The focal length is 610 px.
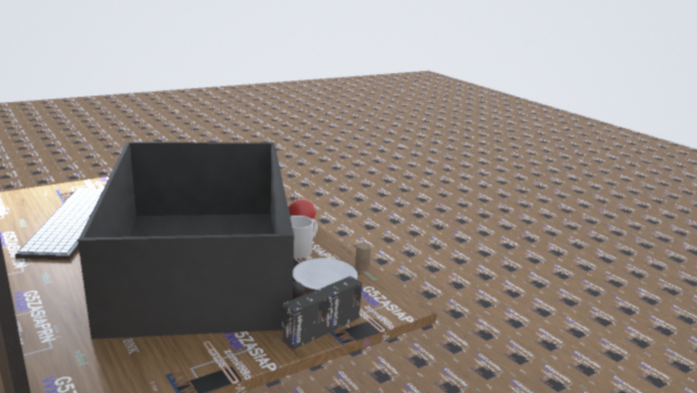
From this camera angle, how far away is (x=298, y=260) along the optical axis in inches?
61.60

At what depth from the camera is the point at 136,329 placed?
121.6 cm

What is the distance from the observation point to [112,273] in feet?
3.808

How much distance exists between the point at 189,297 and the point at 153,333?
0.109 metres

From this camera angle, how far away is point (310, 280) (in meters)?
1.465

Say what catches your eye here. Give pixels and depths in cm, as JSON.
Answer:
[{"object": "plate", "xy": [322, 272], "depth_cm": 150.7}, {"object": "keyboard", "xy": [61, 229], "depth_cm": 160.7}, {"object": "mug", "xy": [302, 235], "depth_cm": 155.4}, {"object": "cylinder", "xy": [362, 257], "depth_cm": 151.6}]

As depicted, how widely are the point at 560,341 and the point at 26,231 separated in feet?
6.269

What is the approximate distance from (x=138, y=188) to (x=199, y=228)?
0.207 metres

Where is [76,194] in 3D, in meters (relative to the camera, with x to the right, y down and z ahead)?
(-0.810, -0.004, 1.821)

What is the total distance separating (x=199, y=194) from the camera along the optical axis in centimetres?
175.3

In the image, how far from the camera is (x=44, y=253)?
4.873ft

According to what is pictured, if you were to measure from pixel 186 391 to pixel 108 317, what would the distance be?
0.787 ft

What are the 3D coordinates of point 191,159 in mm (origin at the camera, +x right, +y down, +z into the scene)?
(-438, -102, 1710)

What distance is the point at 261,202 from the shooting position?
1.794 metres

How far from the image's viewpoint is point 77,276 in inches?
56.08
